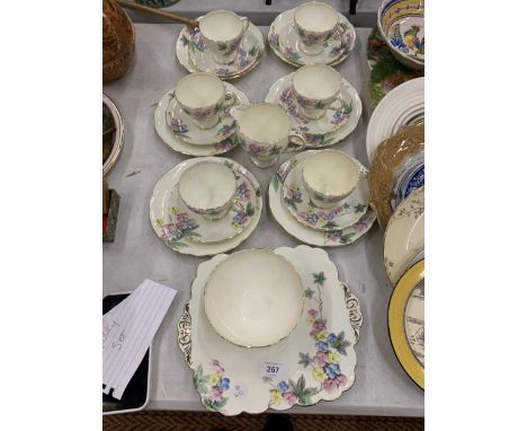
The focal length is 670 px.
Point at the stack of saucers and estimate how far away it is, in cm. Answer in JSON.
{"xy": [205, 205], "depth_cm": 94.8}
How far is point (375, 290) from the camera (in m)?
0.92
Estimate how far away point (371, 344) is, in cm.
88.5
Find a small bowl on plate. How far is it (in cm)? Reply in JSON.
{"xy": [253, 298], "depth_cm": 89.1}
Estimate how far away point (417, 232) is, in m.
0.88
